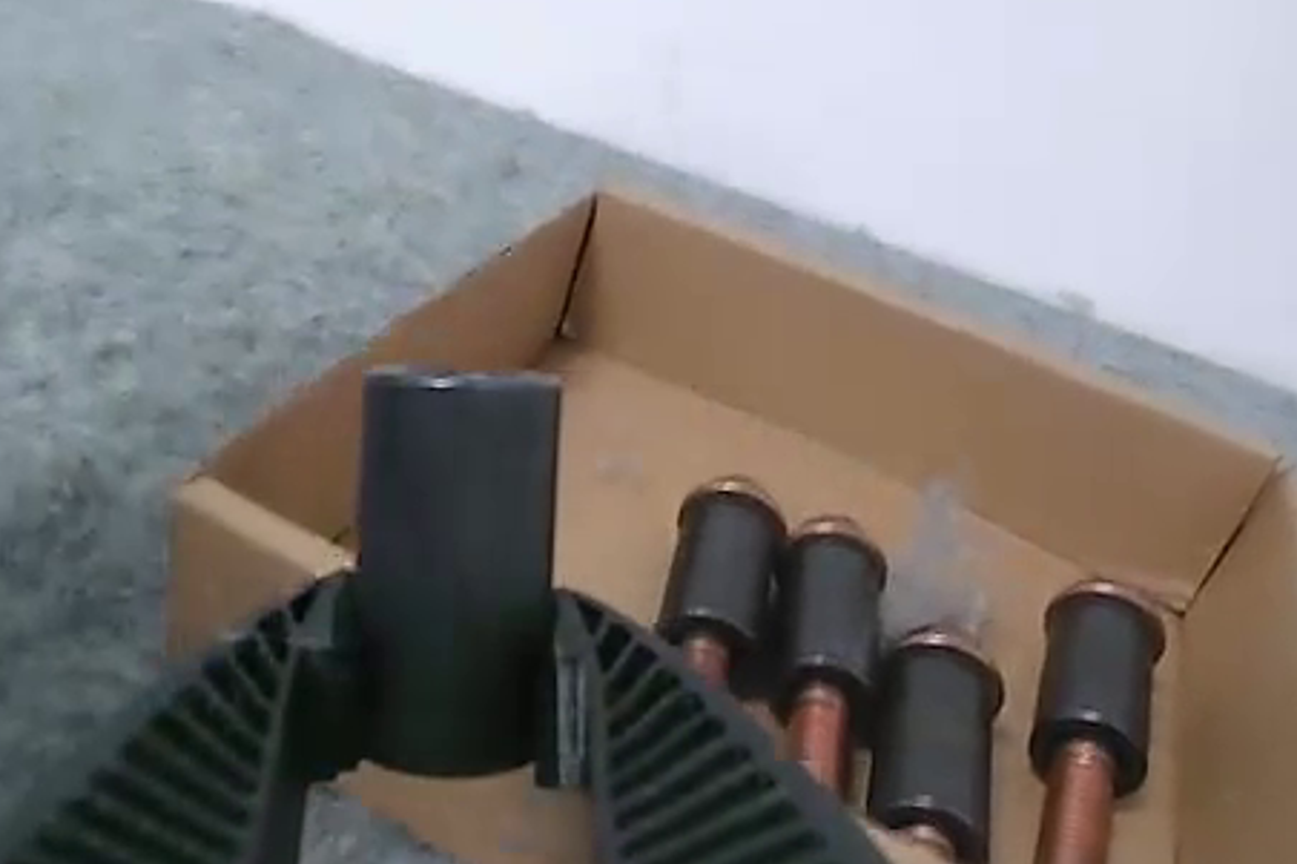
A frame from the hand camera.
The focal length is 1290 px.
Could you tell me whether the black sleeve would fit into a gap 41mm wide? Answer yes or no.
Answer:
Yes.
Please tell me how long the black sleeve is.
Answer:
36mm.
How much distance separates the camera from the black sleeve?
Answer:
113mm.
